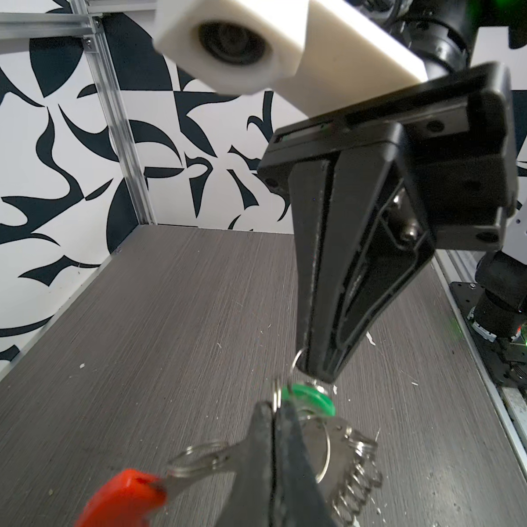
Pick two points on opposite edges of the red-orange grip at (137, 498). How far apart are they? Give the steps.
Actual size ≈ 2.8 cm
Edges: (91, 498), (166, 498)
Apparent size = 166 - 91 = 75 px
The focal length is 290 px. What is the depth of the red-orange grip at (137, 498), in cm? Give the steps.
Distance from the camera = focal length * actual size / apparent size = 290 * 2.8 / 75 = 10.8 cm
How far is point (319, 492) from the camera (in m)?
0.061
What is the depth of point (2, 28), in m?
0.428
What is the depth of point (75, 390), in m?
0.427
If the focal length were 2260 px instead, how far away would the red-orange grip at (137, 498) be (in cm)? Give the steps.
Distance from the camera = focal length * actual size / apparent size = 2260 * 2.8 / 75 = 84.4 cm
